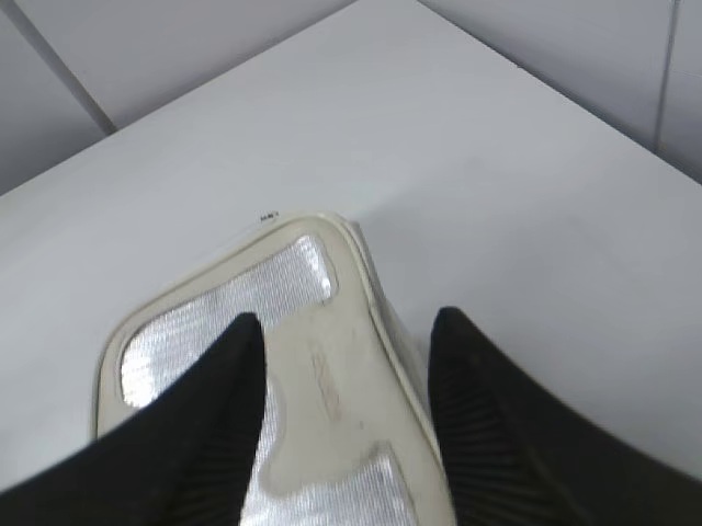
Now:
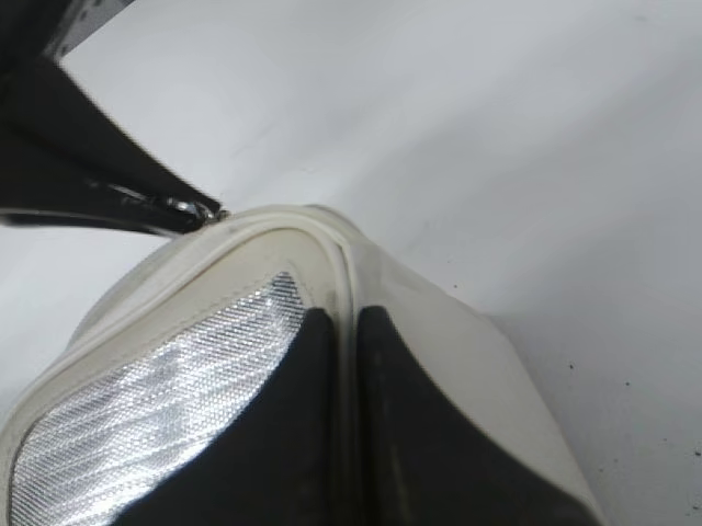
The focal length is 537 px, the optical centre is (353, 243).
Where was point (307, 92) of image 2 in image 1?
[251, 201]
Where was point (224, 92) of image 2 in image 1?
[187, 200]
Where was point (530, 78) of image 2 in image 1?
[392, 196]
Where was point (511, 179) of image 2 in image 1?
[381, 250]
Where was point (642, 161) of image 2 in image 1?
[449, 239]
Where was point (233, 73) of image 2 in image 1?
[194, 188]
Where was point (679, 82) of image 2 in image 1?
[468, 200]
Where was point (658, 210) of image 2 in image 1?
[457, 264]
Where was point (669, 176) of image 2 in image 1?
[463, 247]
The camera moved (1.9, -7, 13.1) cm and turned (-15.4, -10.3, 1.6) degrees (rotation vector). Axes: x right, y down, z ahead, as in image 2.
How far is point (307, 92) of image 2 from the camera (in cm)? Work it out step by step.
Match in image 1: (251, 201)
Lens distortion: small
With the camera's turn undone = (251, 201) rotated by (15.4, 10.3, -1.6) degrees = (343, 52)
Disparity in y = 52 - 92 = -40 px
Pixels from centre = 52 - 243 = -191 px
Depth = (focal length × move down - pixels from centre × move ahead) / disparity = (537 × (-7) - (-191) × 13.1) / (-40) = (-3759 - (-2502.1)) / (-40) = -1256.9 / (-40) = 31.4 cm
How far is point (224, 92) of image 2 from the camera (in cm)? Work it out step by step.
Match in image 1: (187, 200)
Lens distortion: small
With the camera's turn undone = (187, 200) rotated by (15.4, 10.3, -1.6) degrees = (279, 56)
Disparity in x = 279 - 224 = 55 px
Pixels from centre = 279 - 353 = -74 px
Depth = (focal length × move right - pixels from centre × move ahead) / disparity = (537 × 1.9 - (-74) × 13.1) / 55 = (1020.3 - (-969.4)) / 55 = 1989.7 / 55 = 36.2 cm
